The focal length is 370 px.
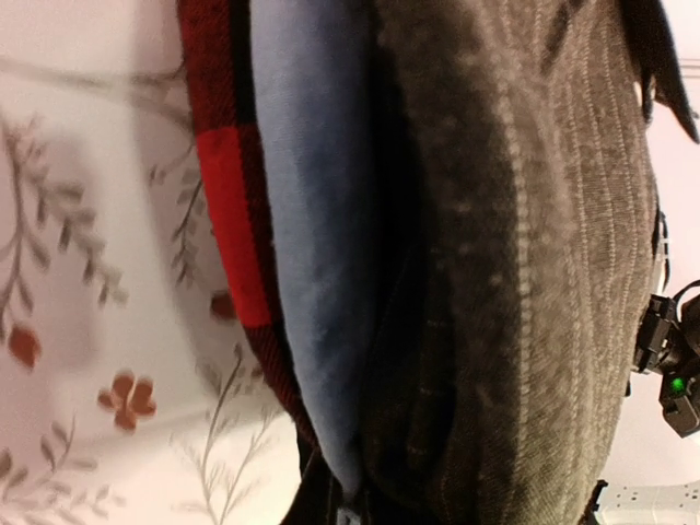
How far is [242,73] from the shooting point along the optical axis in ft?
0.232

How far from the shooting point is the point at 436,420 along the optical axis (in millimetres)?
60

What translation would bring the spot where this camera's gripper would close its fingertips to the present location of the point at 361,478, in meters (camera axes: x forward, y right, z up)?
(-0.025, 0.003, 0.006)

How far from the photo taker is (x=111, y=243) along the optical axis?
7.6 cm

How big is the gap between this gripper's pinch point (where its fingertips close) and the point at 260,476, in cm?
4.6

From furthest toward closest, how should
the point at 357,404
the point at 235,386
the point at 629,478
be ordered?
the point at 629,478 → the point at 235,386 → the point at 357,404

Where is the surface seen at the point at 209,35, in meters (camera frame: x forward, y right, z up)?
(0.071, -0.031, 0.051)

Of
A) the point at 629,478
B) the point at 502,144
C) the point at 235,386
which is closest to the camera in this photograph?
the point at 502,144

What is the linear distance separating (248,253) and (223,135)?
0.084 feet

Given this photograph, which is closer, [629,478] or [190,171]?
[190,171]

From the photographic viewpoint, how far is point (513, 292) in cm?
5.1

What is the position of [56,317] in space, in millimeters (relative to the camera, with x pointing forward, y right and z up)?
(68, -67, -14)

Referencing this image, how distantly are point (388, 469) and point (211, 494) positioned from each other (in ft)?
0.244

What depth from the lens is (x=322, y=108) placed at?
0.063 meters

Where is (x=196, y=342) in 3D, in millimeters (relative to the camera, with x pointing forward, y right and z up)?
(95, -41, -23)

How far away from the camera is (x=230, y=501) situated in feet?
0.350

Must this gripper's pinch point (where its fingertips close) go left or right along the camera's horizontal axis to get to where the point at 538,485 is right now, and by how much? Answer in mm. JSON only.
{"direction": "right", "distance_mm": 34}

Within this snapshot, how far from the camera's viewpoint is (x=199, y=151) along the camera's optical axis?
0.076 meters

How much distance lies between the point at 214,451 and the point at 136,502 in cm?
3.1

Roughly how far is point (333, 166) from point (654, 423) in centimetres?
86.6

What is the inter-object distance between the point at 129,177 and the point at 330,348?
61 millimetres

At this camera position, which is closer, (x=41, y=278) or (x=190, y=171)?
(x=41, y=278)

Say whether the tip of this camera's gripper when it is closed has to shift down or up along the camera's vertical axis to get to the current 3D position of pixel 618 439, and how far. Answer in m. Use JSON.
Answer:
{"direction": "down", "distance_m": 0.340}

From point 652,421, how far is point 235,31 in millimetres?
891

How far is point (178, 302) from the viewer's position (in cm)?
9.0

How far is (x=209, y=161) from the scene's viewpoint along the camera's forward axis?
0.245 feet

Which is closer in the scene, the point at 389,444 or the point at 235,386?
the point at 389,444
